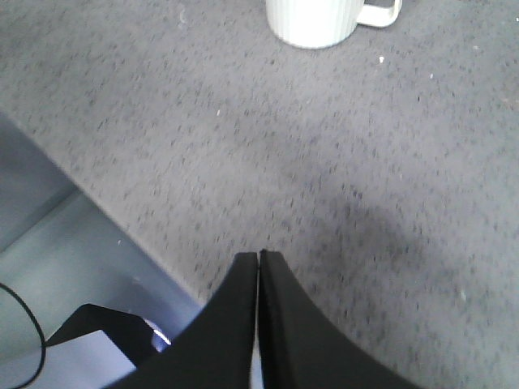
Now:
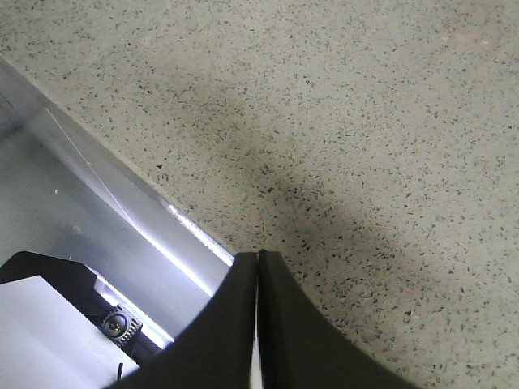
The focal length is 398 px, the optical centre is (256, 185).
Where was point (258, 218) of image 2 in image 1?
hidden
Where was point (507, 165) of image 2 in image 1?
out of view
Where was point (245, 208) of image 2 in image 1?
hidden
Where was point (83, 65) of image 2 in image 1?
[141, 184]
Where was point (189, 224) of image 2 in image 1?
hidden
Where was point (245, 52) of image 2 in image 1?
[294, 165]
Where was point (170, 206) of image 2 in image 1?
hidden
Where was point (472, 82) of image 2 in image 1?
out of view
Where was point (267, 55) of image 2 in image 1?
[316, 167]
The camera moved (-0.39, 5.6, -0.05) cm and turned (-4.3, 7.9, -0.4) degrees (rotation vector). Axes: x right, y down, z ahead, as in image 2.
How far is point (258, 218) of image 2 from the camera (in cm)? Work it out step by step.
Same point in image 1: hidden, so can't triangulate
Depth ≈ 22.7 cm
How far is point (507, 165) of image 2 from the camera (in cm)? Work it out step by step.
Same point in image 1: out of view, so can't triangulate
Depth ≈ 25.1 cm
